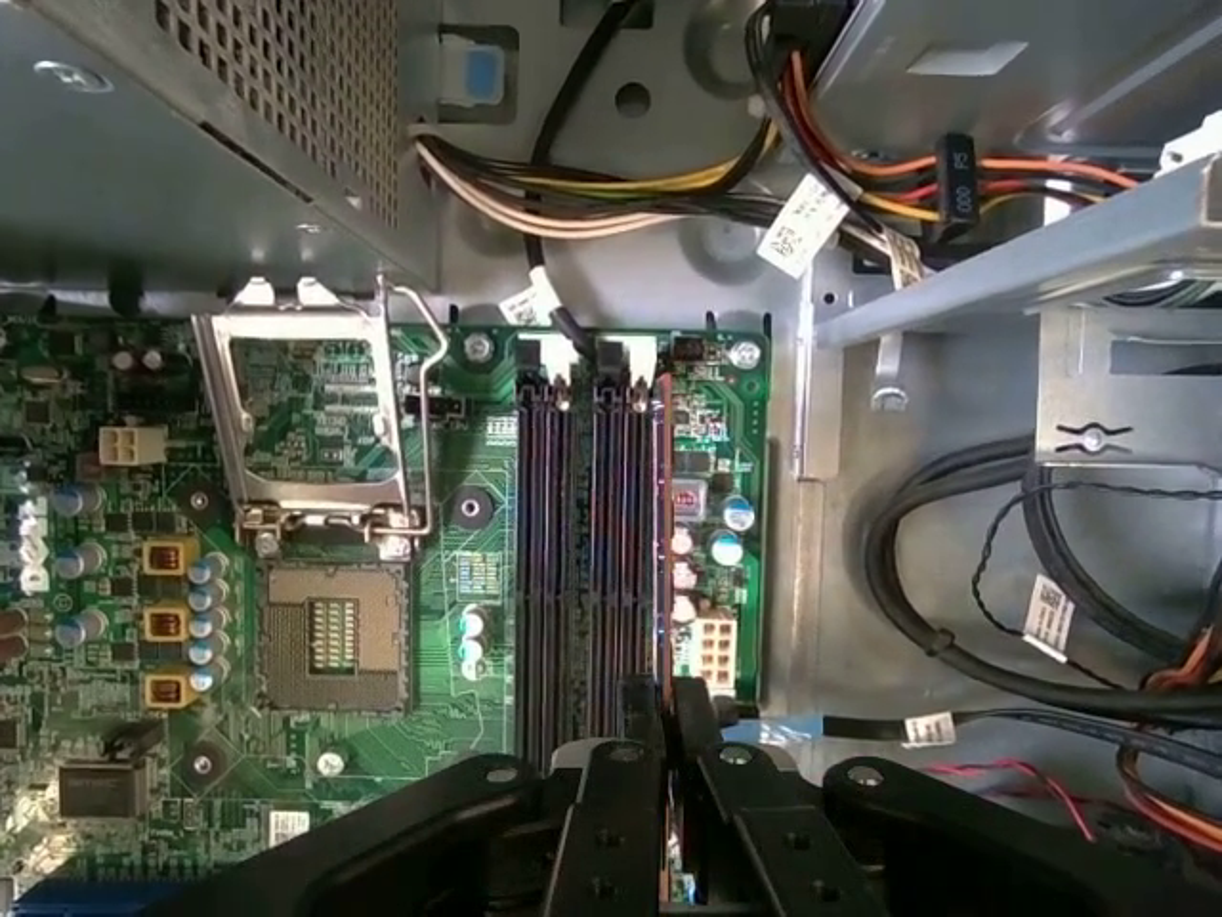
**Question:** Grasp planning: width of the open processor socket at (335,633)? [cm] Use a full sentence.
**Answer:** The open processor socket at (335,633) has a width of 4.0 cm.

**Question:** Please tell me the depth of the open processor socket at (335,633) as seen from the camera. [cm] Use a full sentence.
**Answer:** Relative to the camera, the open processor socket at (335,633) sits at a depth of 20.9 cm.

